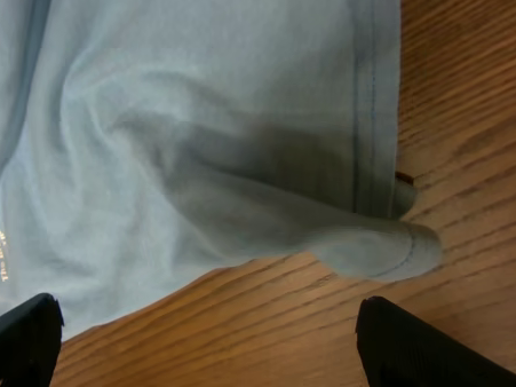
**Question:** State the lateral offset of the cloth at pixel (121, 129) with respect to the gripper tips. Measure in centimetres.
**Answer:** left by 4.2 centimetres

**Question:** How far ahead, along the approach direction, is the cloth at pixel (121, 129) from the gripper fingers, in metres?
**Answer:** 0.098 metres

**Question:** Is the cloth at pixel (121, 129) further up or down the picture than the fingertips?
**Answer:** up

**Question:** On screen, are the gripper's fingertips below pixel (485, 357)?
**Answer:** no

